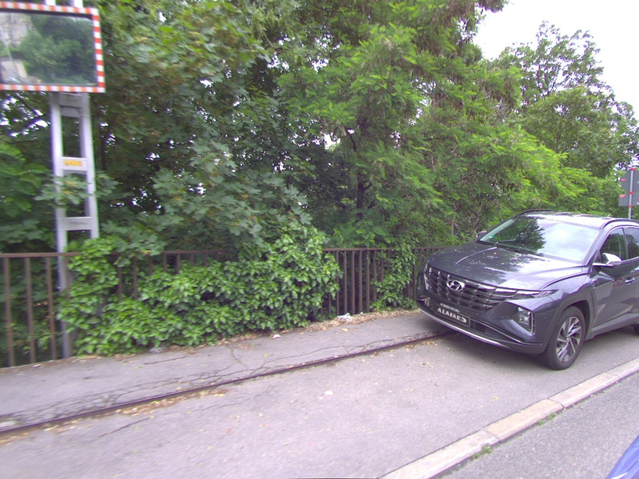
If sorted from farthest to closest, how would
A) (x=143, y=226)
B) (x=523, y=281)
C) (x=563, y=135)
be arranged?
(x=563, y=135), (x=143, y=226), (x=523, y=281)

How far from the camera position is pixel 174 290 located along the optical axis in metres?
4.05

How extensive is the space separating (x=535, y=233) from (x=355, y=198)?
3.10 m

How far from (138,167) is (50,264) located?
87.5 inches

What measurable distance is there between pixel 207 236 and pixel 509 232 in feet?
15.6

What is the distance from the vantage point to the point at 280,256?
16.0 feet

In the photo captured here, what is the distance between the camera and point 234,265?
4.43 metres

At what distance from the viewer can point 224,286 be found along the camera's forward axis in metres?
4.22

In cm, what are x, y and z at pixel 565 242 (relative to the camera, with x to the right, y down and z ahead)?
(428, 5, 671)

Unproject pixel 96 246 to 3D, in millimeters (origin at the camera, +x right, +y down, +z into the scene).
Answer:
(-2116, 61, 3877)

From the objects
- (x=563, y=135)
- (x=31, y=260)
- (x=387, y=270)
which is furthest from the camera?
(x=563, y=135)

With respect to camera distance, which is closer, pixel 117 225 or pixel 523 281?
pixel 523 281

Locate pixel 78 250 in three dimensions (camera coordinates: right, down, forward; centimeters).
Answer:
(-228, 9, 385)

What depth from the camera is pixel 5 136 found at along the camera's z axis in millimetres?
4453

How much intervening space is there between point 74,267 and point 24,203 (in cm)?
100

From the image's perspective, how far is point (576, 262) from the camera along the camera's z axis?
4277 millimetres

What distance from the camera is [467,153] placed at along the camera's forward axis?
6875 mm

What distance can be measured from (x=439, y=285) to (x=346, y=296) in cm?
309

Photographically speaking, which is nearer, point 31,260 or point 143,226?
point 31,260

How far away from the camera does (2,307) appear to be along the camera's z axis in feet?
13.9

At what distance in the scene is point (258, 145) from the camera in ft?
26.6

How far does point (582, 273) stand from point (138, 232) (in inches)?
192

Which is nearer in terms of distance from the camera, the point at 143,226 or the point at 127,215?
the point at 143,226
